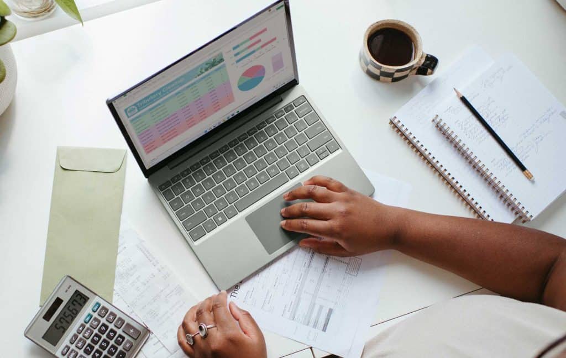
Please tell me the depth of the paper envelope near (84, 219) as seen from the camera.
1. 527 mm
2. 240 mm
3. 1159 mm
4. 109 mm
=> 3
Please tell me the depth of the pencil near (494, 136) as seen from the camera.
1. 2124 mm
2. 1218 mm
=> 2
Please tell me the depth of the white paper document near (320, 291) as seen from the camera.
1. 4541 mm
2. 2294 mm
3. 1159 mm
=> 3
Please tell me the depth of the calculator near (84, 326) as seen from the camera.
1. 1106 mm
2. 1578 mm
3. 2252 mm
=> 1
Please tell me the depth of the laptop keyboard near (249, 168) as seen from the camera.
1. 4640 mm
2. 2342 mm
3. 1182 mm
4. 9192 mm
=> 3
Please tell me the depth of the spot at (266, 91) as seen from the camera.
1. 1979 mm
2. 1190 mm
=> 2
